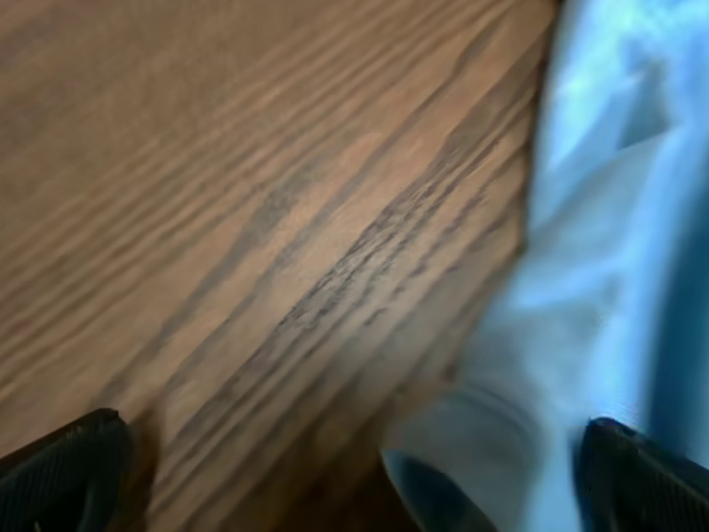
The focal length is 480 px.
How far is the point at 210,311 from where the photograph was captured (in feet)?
0.386

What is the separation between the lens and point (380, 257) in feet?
0.393

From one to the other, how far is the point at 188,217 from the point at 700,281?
0.131m

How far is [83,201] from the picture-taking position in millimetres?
127

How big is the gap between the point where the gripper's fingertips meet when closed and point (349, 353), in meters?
0.023

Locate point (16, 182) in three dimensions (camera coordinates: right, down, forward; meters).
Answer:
(-0.091, -0.023, 0.129)

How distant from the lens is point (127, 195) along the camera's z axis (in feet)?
0.415

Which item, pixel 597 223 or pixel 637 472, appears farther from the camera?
pixel 597 223

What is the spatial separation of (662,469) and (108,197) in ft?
0.439

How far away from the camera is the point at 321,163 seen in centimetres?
12.7

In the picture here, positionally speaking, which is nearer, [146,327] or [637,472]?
[637,472]

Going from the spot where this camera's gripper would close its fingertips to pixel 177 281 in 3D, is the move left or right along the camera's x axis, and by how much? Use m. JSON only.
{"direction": "left", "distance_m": 0.044}

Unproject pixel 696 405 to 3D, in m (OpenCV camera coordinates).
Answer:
(0.081, 0.033, 0.112)

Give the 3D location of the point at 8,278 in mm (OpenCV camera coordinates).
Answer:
(-89, 3, 122)

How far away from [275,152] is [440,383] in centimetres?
7.3

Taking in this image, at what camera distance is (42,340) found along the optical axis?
0.385 feet

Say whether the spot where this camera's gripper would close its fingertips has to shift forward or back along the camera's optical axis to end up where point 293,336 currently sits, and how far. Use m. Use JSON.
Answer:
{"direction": "forward", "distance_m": 0.020}

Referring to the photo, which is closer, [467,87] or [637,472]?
[637,472]

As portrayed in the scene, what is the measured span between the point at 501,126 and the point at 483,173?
0.049 feet

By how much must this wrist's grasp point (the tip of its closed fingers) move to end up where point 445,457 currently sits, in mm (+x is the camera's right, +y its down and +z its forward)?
(21, 9, 12)

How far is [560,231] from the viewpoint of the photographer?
0.119 meters

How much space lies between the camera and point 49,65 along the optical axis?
138mm

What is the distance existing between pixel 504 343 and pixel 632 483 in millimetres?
39

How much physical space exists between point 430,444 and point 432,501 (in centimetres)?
1.2

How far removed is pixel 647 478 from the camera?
0.075 metres
